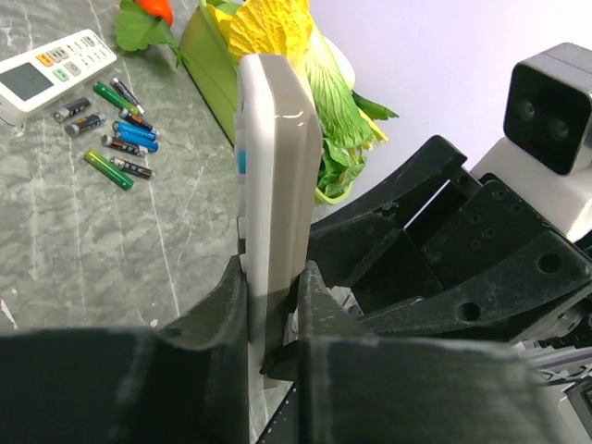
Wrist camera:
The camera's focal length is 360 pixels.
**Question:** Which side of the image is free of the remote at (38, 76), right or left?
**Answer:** right

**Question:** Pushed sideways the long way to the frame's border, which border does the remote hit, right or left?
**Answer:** right

